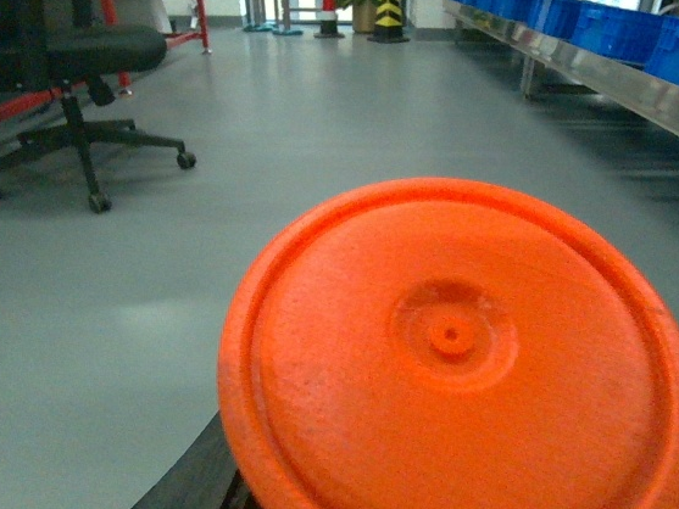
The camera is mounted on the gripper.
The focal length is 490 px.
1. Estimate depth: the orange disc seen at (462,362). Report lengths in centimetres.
Roughly 6.6 centimetres from the viewpoint.
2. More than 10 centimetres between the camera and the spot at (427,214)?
No.
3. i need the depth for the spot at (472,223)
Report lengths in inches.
Somewhere near 2.6 inches.
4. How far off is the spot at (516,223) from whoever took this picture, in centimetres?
The camera is 6.7 centimetres from the spot at (516,223).
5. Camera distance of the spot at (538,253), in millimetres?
Roughly 66 millimetres from the viewpoint.
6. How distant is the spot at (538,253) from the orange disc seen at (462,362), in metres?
Somewhere around 0.018 metres.
